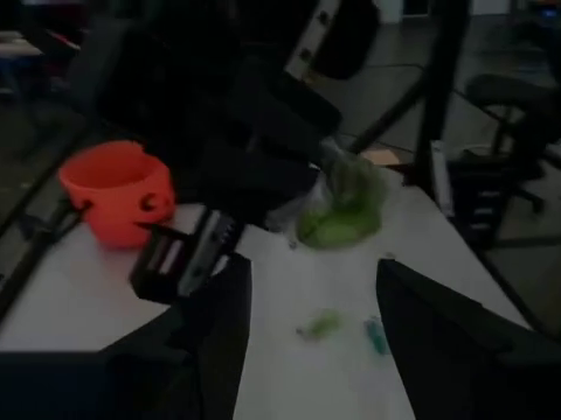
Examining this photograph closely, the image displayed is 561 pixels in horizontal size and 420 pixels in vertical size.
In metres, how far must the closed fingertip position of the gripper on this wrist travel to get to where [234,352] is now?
0.037

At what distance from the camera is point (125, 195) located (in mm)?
574

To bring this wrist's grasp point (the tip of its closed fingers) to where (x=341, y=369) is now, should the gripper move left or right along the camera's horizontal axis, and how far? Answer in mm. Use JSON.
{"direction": "right", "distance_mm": 63}

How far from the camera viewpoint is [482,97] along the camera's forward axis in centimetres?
199.4

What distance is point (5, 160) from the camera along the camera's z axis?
2.795 meters

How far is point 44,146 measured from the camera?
116.98 inches

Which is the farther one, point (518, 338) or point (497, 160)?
point (497, 160)

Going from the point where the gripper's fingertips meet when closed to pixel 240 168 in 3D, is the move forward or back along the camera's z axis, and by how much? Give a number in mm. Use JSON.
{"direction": "forward", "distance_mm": 53}

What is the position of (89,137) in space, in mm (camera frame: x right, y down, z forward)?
(-1569, -599, 3117)

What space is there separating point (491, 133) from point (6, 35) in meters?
3.718

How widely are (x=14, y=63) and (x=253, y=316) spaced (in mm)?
3377

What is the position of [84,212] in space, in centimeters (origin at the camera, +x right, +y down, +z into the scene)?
(-30.7, 0.5, 59.4)

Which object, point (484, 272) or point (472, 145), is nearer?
point (484, 272)

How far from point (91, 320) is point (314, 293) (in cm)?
31.7

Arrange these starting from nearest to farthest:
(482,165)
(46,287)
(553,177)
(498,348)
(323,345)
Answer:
(498,348) < (323,345) < (46,287) < (482,165) < (553,177)

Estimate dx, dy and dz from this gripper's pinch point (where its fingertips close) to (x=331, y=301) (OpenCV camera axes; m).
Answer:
(0.062, 0.112, 0.435)

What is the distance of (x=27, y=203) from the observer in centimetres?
230.7

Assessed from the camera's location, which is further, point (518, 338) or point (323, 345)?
point (323, 345)

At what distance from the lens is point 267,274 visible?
591mm

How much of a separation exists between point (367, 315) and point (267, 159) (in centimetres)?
42.3

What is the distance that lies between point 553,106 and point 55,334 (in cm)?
98.0

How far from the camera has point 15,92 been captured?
2999mm

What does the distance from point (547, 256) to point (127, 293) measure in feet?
6.888

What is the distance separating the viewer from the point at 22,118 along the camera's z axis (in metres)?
3.474

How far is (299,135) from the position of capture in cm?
14.3

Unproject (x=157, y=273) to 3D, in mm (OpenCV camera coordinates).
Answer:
(-63, 33, 194)

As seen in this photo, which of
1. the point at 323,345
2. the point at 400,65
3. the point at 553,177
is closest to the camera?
the point at 323,345
